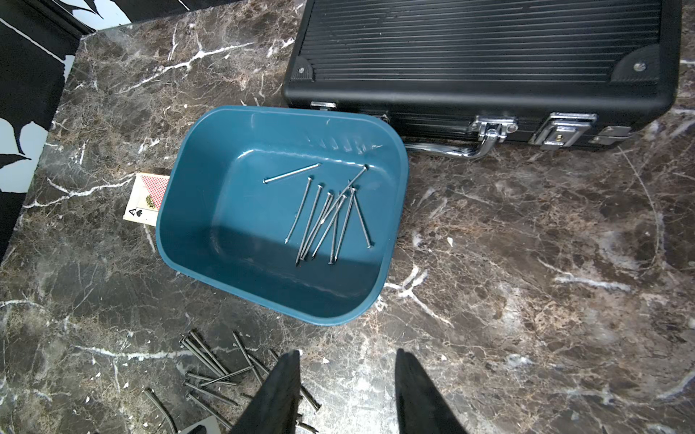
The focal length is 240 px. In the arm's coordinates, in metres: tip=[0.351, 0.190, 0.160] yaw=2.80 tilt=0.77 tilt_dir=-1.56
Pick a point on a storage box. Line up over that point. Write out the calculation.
Storage box: pixel (188, 225)
Where the gripper would land: (395, 319)
Error right in the picture ~ -0.224 m
Error up in the picture ~ 0.091 m
Picture right, in the arm's axes = (cos(yaw), sin(yaw)) = (cos(2.80), sin(2.80)) = (-0.942, 0.335)
Picture up, in the arm's axes = (-sin(yaw), cos(yaw)) = (-0.335, -0.942)
Move = error right * picture right + error up * picture up = -0.224 * (-0.942, 0.335) + 0.091 * (-0.335, -0.942) = (0.181, -0.161) m
New position = tip + move = (0.351, 0.190) + (0.181, -0.161) = (0.532, 0.029) m
Distance to move = sqrt(0.181**2 + (-0.161)**2) = 0.242 m
Lined up to begin with (within 0.02 m)? 0.242 >= 0.02, so no
